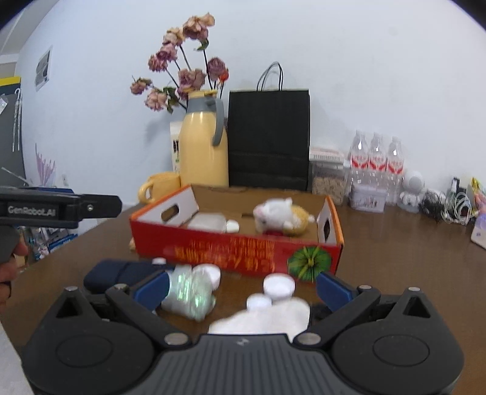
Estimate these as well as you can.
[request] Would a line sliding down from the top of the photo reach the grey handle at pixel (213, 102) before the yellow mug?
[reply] yes
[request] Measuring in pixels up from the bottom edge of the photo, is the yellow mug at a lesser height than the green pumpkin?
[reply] no
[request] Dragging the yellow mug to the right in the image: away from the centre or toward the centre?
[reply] toward the centre
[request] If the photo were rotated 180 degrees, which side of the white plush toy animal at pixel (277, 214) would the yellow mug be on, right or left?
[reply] right
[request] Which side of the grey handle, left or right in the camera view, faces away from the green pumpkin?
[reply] left
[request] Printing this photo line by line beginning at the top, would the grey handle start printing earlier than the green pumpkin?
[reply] yes
